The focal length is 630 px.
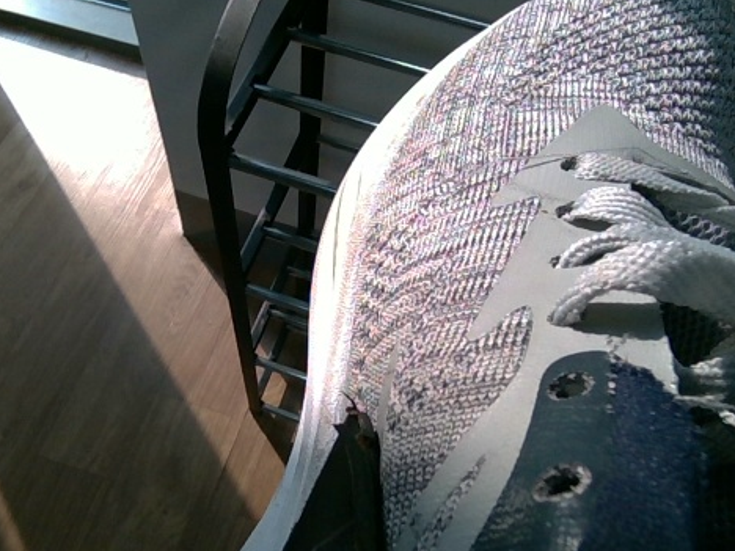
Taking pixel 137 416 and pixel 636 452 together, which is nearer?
pixel 636 452

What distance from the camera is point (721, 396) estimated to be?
82mm

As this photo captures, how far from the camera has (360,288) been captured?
0.12 m

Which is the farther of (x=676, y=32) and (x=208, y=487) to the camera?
(x=208, y=487)

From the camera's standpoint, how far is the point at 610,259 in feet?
0.28

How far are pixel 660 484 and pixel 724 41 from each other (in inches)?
5.15

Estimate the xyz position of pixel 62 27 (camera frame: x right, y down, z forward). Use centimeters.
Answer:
(-52.2, -42.4, 104.0)

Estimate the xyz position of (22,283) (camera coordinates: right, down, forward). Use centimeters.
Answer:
(-46.1, 1.0, 80.2)

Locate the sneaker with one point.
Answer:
[525, 225]

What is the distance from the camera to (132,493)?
68.2cm

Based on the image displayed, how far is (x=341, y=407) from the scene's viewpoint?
10.4 cm

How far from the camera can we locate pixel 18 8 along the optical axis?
1041mm

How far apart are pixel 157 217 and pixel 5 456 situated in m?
0.37

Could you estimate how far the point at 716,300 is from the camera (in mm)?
84

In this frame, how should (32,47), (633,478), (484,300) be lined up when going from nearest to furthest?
(633,478), (484,300), (32,47)

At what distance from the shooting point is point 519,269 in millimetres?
95

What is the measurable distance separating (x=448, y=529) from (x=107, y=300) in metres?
0.81

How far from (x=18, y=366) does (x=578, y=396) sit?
815 mm
